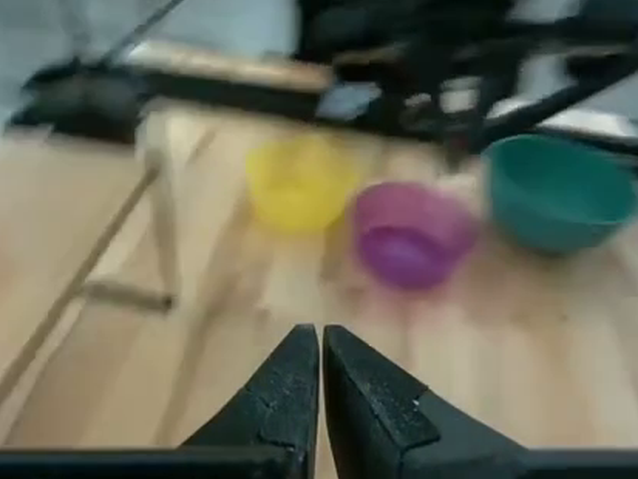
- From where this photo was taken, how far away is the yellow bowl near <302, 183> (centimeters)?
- Roughly 57.9 cm.
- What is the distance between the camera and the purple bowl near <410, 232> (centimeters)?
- 53.2 cm or so.
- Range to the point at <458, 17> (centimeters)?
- Somewhere near 31.2 cm.
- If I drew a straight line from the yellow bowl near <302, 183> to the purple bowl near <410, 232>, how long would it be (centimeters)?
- That's roughly 13.6 cm.
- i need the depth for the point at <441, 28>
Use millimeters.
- The camera is 313 mm from the point at <441, 28>.
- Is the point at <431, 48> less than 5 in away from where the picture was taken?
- Nope.
